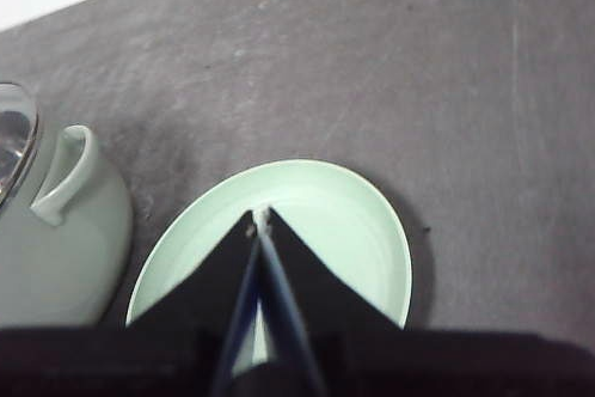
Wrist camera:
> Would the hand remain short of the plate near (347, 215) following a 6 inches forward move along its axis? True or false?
True.
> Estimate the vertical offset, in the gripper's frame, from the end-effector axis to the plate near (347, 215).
Down: 4.9 inches.
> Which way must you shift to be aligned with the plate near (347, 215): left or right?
Right.
